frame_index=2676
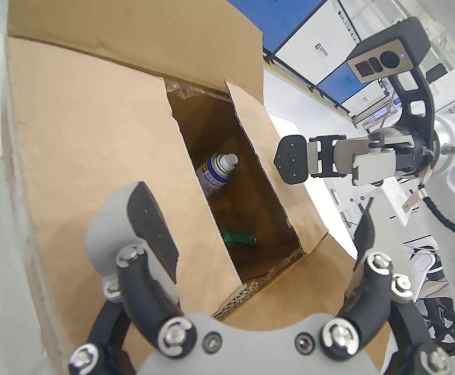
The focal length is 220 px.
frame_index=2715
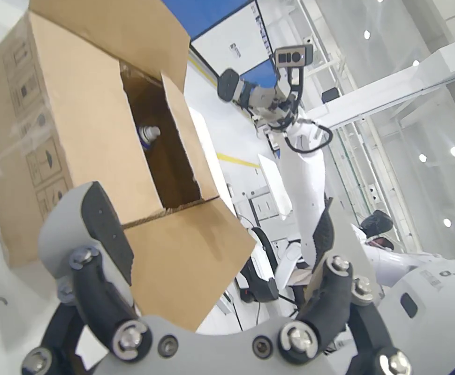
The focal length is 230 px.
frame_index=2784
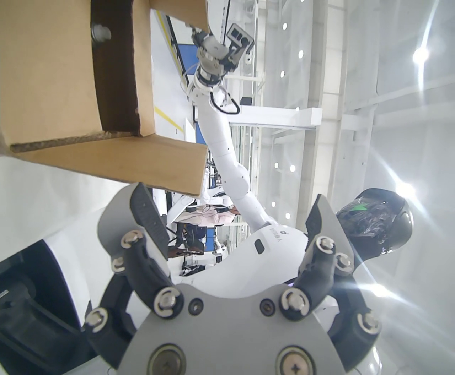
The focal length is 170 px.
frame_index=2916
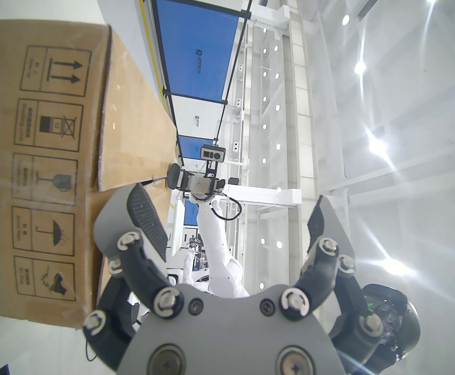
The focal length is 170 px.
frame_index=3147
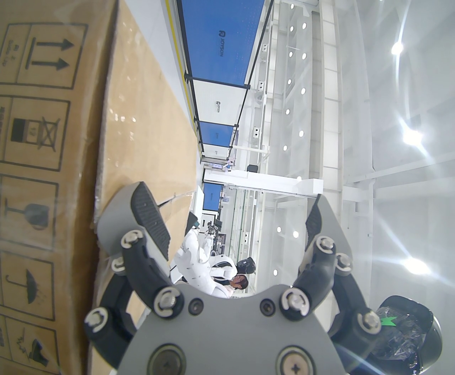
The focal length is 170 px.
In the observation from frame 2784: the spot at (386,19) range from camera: 118 in.
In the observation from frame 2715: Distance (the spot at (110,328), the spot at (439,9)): 229 in.
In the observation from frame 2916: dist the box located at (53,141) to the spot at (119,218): 2 in.
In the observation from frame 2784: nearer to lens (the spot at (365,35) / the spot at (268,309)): The spot at (268,309).
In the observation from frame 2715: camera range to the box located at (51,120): 7 in.
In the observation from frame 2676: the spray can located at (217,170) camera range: 12 in.
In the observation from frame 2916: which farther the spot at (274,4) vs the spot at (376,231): The spot at (274,4).
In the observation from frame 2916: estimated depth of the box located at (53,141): 3 in.
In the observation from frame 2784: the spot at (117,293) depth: 3 in.
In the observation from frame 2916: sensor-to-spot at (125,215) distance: 3 in.
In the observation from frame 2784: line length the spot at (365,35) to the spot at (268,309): 231 in.
